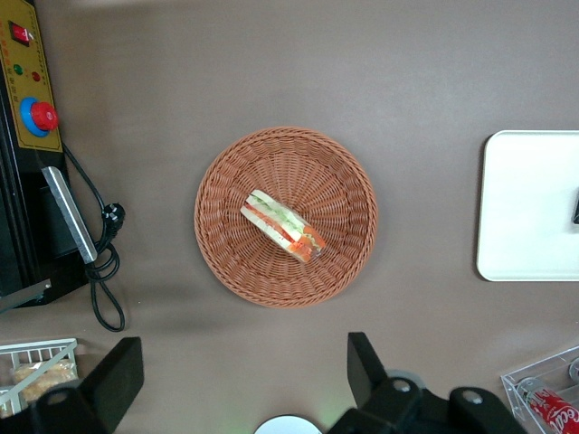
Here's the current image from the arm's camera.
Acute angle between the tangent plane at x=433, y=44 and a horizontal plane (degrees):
0
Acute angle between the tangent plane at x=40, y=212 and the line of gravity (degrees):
1
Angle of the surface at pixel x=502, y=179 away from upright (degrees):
89
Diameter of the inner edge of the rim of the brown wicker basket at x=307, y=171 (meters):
0.273
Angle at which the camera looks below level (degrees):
84
